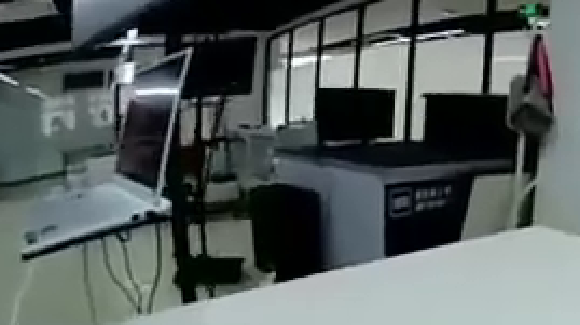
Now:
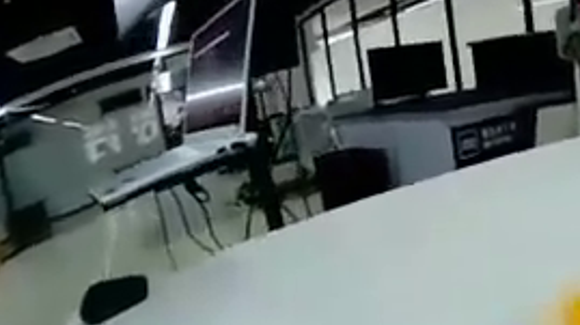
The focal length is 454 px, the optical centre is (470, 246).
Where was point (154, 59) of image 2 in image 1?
[122, 46]
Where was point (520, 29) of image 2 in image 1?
[476, 88]
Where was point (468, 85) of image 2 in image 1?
[416, 136]
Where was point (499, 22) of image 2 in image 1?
[457, 77]
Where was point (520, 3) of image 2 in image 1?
[481, 62]
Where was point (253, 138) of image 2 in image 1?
[168, 207]
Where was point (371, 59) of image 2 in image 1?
[322, 98]
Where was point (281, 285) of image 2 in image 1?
out of view
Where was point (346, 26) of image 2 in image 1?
[310, 51]
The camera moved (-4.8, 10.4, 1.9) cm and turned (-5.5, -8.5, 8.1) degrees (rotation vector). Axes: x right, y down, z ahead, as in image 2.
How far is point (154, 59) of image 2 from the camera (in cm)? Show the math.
Same point in image 1: (122, 46)
Lens distortion: too large to triangulate
Depth ~ 504.3 cm
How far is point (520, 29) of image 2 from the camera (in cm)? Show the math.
Same point in image 1: (476, 88)
Lens distortion: too large to triangulate
Depth ~ 350.2 cm
